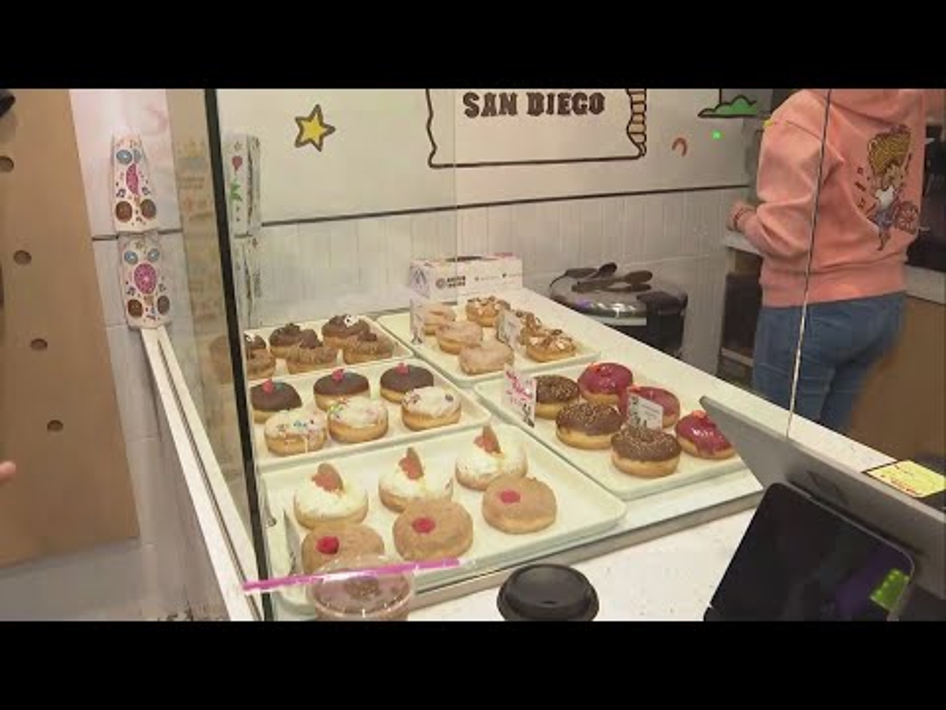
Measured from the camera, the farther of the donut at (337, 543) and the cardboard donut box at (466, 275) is the cardboard donut box.
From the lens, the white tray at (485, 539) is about 4.6 ft away.
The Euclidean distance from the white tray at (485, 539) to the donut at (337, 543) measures 0.6 ft.
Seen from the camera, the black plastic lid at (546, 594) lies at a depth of 4.1 ft.
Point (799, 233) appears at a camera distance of 5.1 ft.
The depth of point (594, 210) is 8.5 ft.
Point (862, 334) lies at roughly 6.1 ft from the camera.
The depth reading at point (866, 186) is 5.7 ft.
